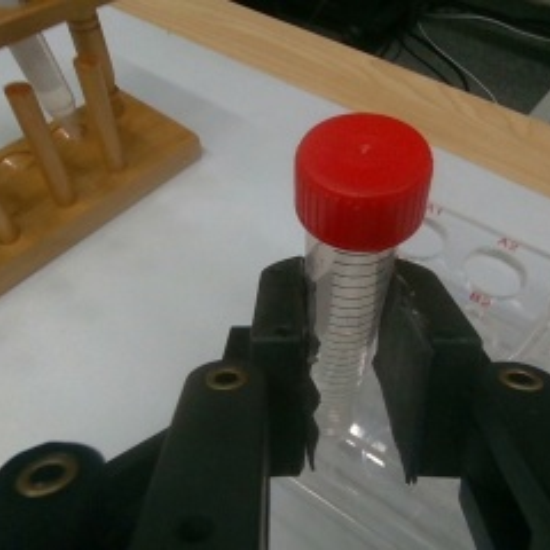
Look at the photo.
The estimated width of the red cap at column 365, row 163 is 16 millimetres.
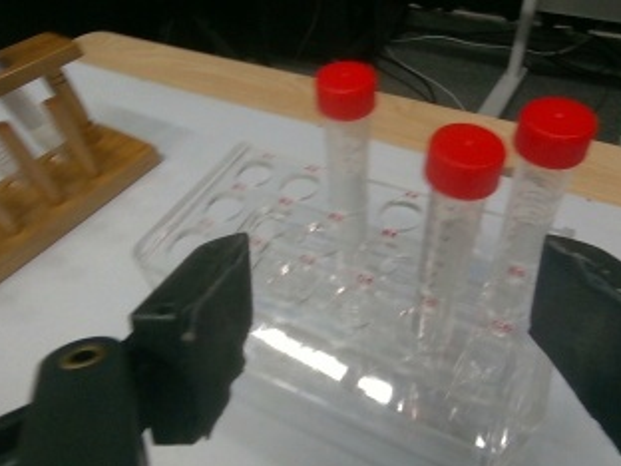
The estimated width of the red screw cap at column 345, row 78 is 18 millimetres.
